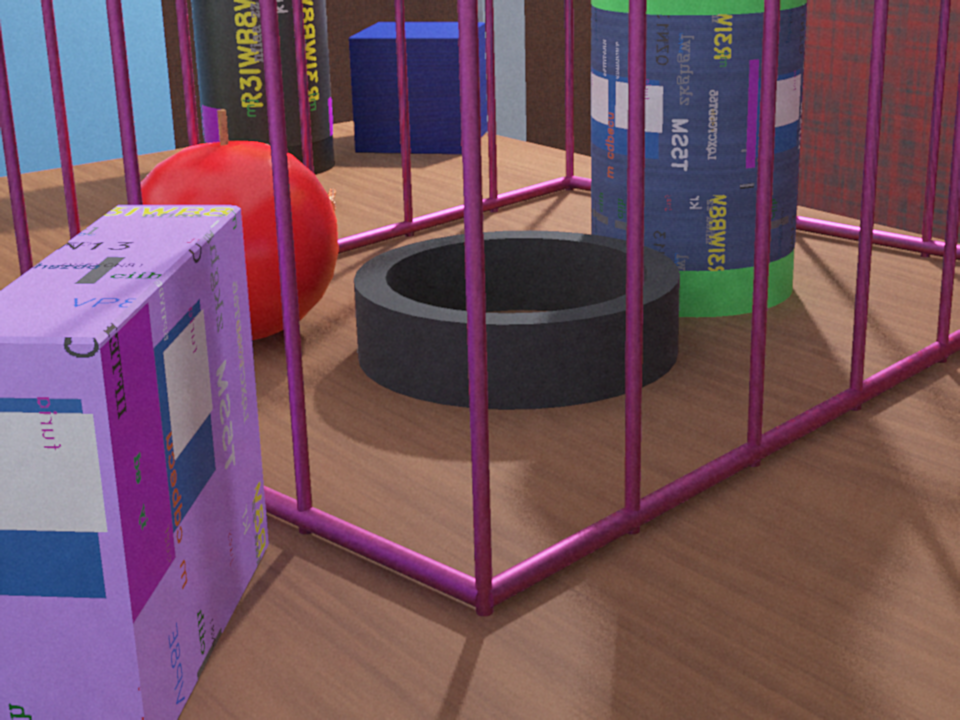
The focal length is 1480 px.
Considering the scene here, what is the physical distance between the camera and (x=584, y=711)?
25.9cm

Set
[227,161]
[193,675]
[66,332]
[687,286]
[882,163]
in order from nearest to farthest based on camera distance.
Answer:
[66,332]
[193,675]
[227,161]
[687,286]
[882,163]

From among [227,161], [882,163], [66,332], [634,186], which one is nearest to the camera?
[66,332]

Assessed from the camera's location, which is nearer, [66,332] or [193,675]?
[66,332]

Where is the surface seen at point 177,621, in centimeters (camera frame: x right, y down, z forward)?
(-5.3, 4.6, 25.8)

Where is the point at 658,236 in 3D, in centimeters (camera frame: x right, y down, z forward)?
(5.5, -3.8, 45.6)

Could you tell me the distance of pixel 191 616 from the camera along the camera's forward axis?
0.27 metres

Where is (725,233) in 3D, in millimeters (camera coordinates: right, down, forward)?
(75, -39, 452)

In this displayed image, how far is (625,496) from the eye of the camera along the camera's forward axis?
320 millimetres

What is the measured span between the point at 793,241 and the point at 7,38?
0.68m

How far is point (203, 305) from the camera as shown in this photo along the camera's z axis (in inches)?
10.66

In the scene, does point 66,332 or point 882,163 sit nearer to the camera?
point 66,332

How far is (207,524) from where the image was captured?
10.82 inches

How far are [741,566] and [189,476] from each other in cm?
11.7

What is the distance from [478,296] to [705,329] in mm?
195

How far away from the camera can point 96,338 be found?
0.22 m

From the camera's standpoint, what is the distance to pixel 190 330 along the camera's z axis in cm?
26.3

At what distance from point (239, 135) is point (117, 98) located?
320 millimetres

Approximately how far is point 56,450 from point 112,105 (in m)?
0.85

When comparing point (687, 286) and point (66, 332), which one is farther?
point (687, 286)

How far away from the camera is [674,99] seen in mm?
440

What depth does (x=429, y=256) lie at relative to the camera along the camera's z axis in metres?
0.46

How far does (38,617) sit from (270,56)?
0.388 ft
